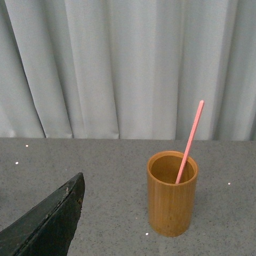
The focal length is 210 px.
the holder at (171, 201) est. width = 7.3 centimetres
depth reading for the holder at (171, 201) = 32.6 centimetres
